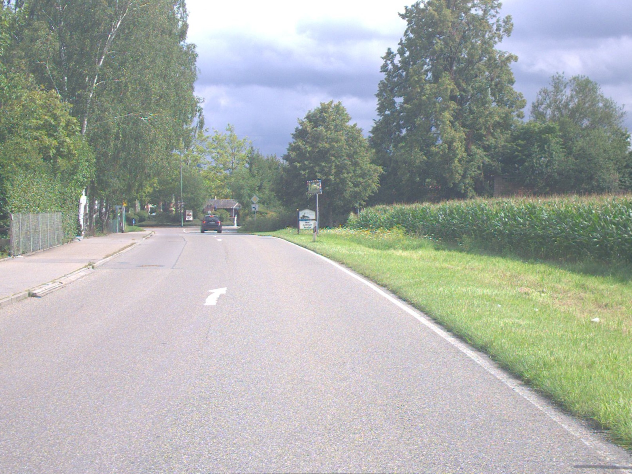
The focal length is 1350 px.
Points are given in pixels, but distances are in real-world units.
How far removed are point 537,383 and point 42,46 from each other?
180 ft

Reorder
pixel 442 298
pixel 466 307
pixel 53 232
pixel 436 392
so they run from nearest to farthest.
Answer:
pixel 436 392
pixel 466 307
pixel 442 298
pixel 53 232

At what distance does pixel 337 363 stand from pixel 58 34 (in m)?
52.1

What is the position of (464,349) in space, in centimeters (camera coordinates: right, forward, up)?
(171, 1555, -129)

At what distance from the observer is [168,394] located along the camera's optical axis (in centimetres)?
1146

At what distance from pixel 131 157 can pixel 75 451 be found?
202ft

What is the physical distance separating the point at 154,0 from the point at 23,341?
50.5m

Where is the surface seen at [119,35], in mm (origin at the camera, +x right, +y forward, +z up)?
(-9661, 66677, 9861)

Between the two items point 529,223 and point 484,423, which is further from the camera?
point 529,223

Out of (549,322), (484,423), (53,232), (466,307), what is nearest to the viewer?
(484,423)

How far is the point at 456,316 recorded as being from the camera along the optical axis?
18826mm

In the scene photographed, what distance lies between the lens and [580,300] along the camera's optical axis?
23.7m

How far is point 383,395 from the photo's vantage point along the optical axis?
11.5 meters

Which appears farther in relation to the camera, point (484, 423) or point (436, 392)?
point (436, 392)

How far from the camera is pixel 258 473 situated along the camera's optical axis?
7.96m

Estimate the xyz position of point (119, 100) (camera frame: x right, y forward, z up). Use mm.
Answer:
(-9504, 65624, 6589)

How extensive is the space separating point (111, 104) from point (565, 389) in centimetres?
5613

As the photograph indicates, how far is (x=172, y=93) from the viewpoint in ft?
229

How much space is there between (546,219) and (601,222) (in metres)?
6.58

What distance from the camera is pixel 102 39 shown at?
65048 millimetres

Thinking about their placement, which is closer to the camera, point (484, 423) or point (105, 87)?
point (484, 423)

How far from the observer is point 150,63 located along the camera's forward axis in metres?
68.5

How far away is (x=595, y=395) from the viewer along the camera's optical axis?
1050 cm
